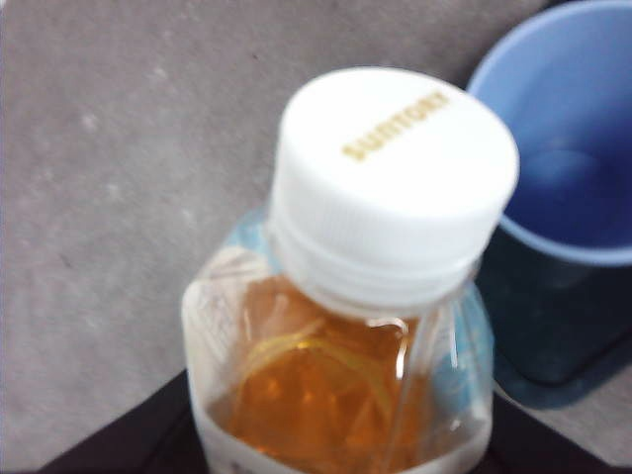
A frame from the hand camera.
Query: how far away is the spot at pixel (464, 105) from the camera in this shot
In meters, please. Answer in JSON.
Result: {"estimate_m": 0.213}
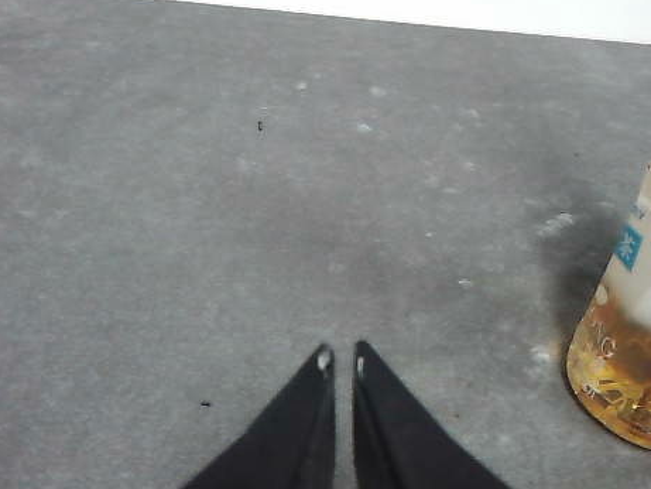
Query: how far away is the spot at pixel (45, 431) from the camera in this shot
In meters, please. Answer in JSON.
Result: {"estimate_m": 0.243}
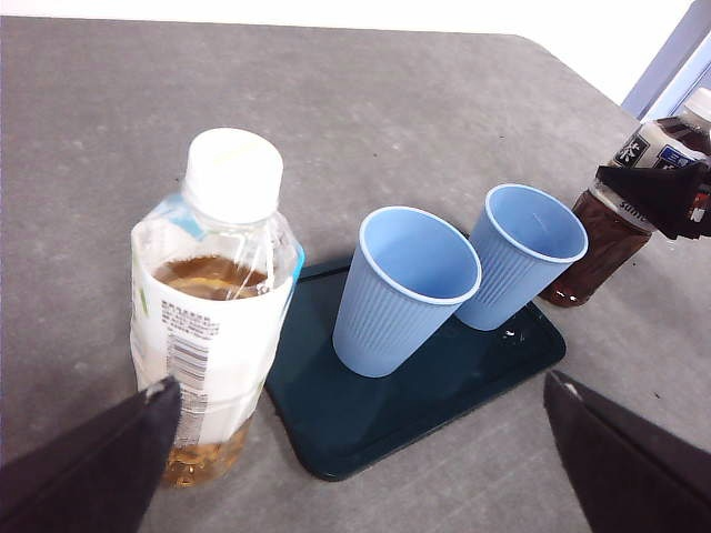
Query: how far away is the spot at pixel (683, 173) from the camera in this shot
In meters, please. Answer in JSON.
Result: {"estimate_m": 0.358}
